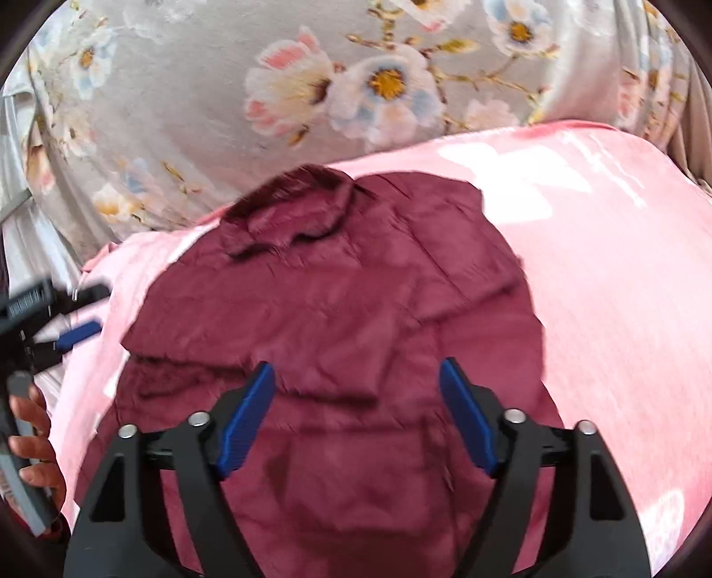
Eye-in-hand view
How much deeper does point (482,101) sit in the image than point (354,452)?
A) 0.265m B) 0.552m
A)
Please report the distance between the lens and point (463,273).
A) 0.129m B) 0.073m C) 0.226m D) 0.398m
C)
Point (435,501) and point (174,396): which of them is farther from the lens?
A) point (435,501) B) point (174,396)
B)
Using depth, how far is point (354,452) from point (435,501)?
A) 0.058m B) 0.086m C) 0.039m
A)
How much is the distance from point (482,101) to point (174,396)?
A) 1.455m B) 0.677m
B)
What's the camera depth reading for point (479,274)?
A) 0.219m B) 0.470m C) 1.007m
A)
What's the depth of point (329,273) in this frame?
A) 0.169m B) 0.099m C) 0.058m D) 0.289m
D)
